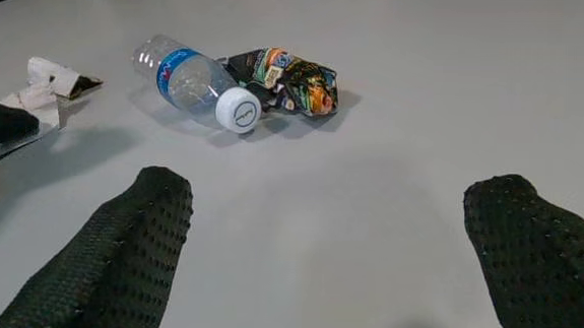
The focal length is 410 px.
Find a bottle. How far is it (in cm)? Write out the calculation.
Location: (194, 82)
Opposite edges: (181, 109), (214, 60)
Size in the image = sqrt((214 - 181)**2 + (109 - 60)**2) = 59 px
True size ~ 4.6 cm
Depth = focal length * true size / size in the image = 410 * 4.6 / 59 = 32.0 cm
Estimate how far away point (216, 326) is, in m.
0.176
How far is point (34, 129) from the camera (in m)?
0.314
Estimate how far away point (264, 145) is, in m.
0.285
